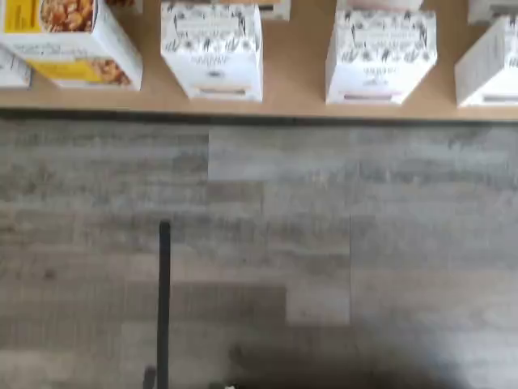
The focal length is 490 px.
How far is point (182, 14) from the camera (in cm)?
60.6
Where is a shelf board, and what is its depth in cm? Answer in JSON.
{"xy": [295, 44], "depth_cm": 79.0}
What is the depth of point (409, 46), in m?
0.596
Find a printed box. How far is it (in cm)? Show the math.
Position in the image: (211, 48)
Opposite edges: (161, 49), (262, 53)
Apparent span = sqrt((262 - 161)**2 + (53 - 49)**2) = 101 px
True span ~ 12.5 cm
Depth = focal length * true span / apparent span = 490 * 12.5 / 101 = 60.6 cm
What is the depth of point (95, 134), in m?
0.864
